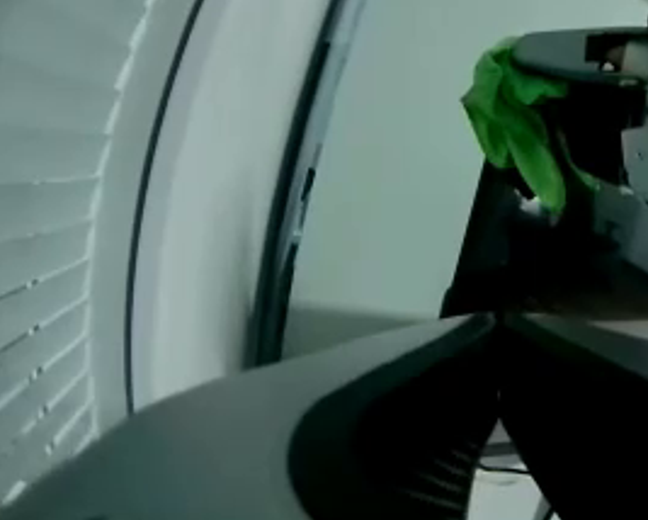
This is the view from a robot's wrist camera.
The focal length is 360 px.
- Give a pixel on the cloth, and its distance along the optical axis in millimeters. Don't guess: give 'skip' if it isn't shown.
- (x=513, y=122), 224 mm
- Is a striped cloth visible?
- no
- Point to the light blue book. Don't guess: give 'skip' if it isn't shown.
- skip
